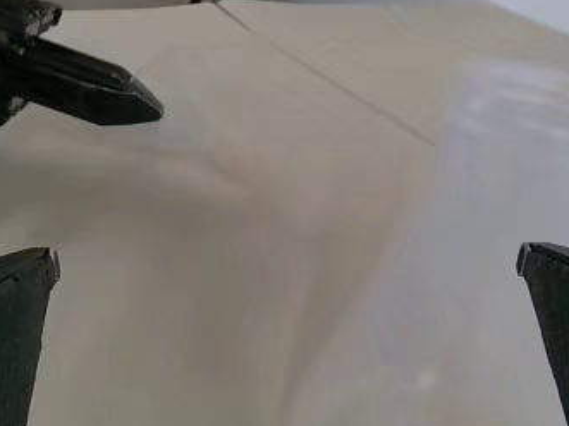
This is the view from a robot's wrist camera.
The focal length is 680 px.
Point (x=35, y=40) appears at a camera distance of 32.8 cm.
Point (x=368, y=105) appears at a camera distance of 53.5 cm.
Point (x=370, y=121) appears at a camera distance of 50.4 cm.
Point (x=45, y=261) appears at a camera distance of 10.0 cm.
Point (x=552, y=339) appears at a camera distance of 9.4 cm.
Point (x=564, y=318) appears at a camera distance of 9.1 cm.
